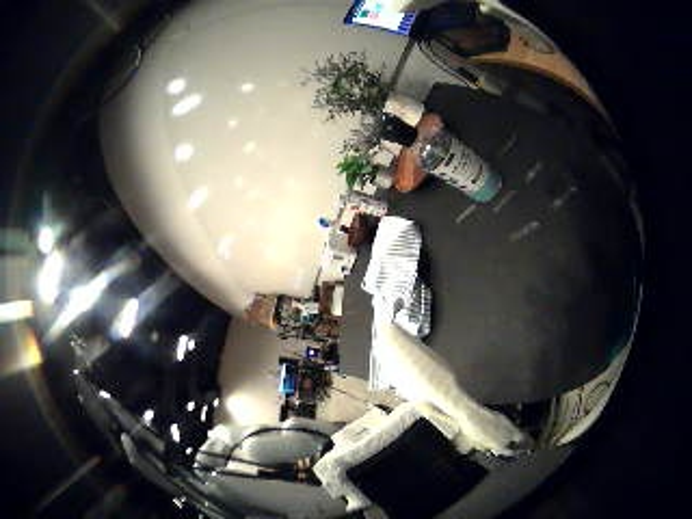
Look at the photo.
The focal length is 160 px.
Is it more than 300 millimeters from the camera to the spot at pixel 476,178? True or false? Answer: false
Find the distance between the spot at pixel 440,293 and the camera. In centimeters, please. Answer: 29.9 centimeters
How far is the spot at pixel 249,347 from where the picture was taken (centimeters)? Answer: 459.5 centimeters
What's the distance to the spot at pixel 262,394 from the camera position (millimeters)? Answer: 3696 millimeters
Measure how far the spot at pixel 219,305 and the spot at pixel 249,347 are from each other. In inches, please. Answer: 67.3 inches
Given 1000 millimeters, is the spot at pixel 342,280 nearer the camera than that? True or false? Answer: false
